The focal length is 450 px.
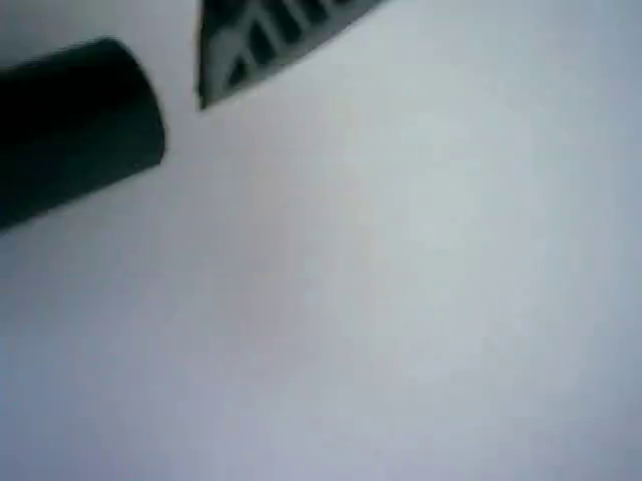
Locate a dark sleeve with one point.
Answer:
[75,126]

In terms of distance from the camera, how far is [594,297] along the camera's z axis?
13.3cm
